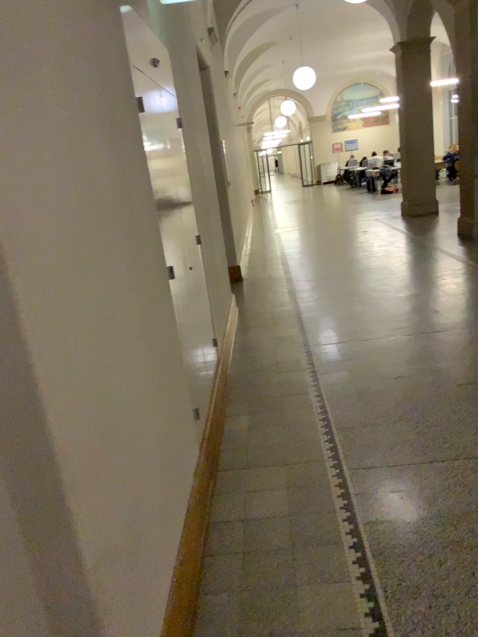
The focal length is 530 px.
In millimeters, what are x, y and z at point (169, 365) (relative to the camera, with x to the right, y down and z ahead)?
(-283, 224, 2174)

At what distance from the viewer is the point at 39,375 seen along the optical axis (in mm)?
1020

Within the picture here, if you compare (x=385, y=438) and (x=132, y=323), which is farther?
(x=385, y=438)

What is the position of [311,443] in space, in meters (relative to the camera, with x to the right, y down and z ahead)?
(0.40, 0.71, 2.86)

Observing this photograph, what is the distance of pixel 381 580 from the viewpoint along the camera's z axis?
6.21 ft

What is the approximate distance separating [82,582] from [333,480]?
161 cm

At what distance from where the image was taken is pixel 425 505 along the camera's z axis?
225 cm

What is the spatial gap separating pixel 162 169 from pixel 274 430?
5.18ft

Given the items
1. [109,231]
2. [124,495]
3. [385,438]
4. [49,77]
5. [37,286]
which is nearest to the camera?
[37,286]

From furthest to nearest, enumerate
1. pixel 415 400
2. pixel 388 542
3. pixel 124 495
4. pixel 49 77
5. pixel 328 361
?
pixel 328 361, pixel 415 400, pixel 388 542, pixel 124 495, pixel 49 77

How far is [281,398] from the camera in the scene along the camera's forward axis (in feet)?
11.3

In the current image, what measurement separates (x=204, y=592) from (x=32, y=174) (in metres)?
1.60

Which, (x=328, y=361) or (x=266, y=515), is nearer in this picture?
(x=266, y=515)

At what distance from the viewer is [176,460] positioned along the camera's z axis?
2.08 meters

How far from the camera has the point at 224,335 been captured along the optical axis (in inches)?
149

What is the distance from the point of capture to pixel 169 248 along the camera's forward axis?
8.32ft

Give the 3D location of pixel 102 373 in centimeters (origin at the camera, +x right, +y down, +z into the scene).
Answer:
(-35, 16, 137)

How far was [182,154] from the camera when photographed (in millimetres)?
2891

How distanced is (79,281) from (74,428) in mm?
348

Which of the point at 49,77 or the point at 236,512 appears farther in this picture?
the point at 236,512

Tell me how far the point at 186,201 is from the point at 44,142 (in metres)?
1.65

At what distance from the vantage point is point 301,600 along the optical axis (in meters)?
1.85

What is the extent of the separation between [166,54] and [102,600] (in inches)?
114
